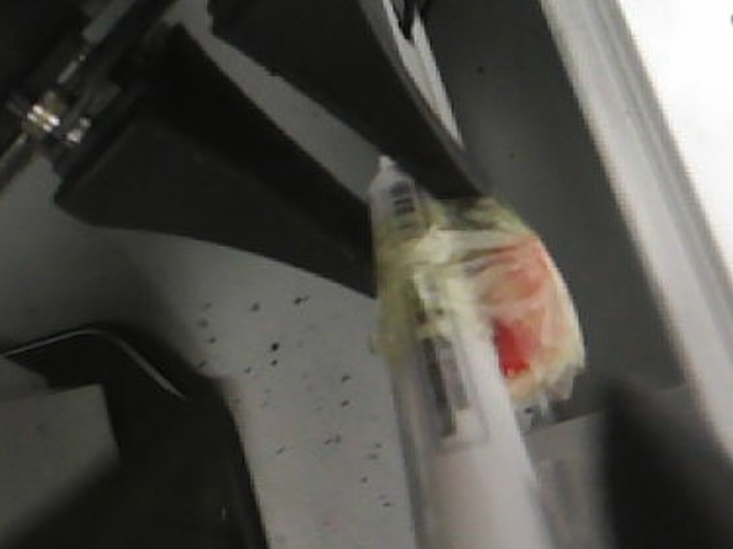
farther item, the spot at pixel x=362, y=448 vs the spot at pixel x=239, y=178: the spot at pixel x=362, y=448
the spot at pixel x=507, y=399 depth (from camera): 4 inches
farthest of the spot at pixel x=675, y=143 and the spot at pixel x=81, y=497: the spot at pixel x=675, y=143
